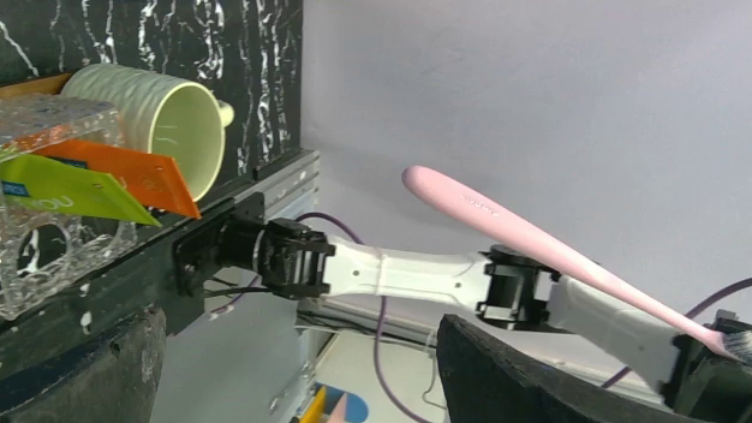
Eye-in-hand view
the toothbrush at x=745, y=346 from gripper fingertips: 20.7 cm
